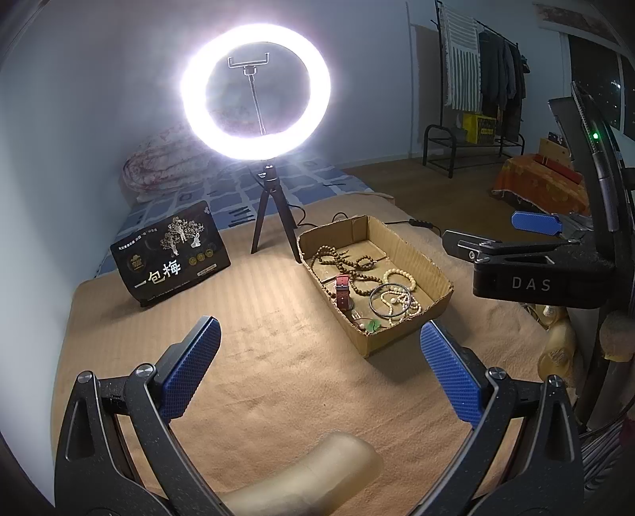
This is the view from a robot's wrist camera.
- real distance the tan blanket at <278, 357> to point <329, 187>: 629 mm
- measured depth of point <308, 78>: 352 mm
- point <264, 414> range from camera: 261 mm
